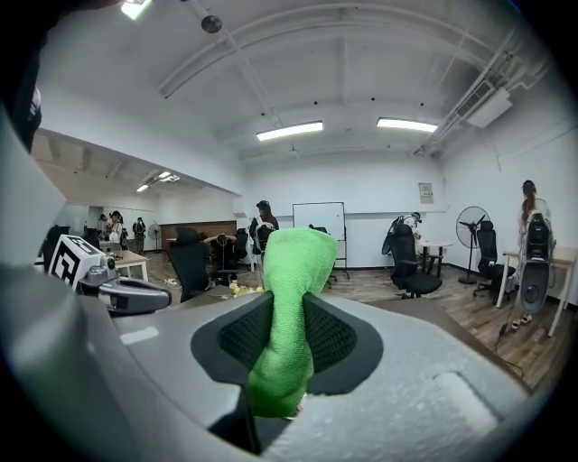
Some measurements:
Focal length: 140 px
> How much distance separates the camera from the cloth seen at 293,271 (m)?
0.10 meters
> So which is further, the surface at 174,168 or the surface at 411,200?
The surface at 411,200
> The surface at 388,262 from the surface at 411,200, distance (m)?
1.58 meters
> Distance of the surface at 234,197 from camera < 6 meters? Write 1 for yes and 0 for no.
1
